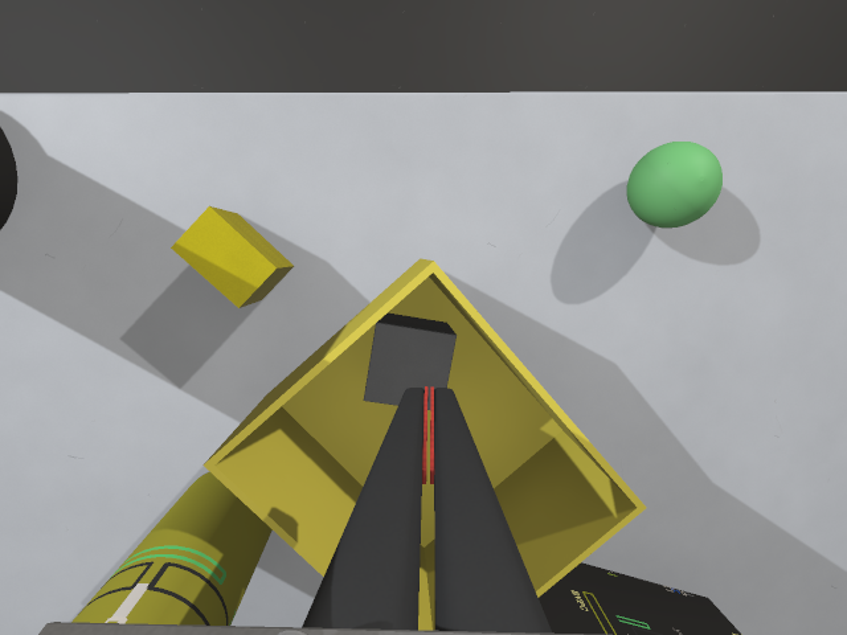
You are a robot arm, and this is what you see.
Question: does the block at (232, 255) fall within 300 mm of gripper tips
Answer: Yes

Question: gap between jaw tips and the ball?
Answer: It measures 162 mm.

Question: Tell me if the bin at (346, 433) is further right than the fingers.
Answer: No

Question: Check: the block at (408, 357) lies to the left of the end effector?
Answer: Yes

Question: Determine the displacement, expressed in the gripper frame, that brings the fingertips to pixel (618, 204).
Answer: The move is 106 mm right, 33 mm up and 140 mm forward.

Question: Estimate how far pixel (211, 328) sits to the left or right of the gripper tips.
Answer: Something like 121 mm left.

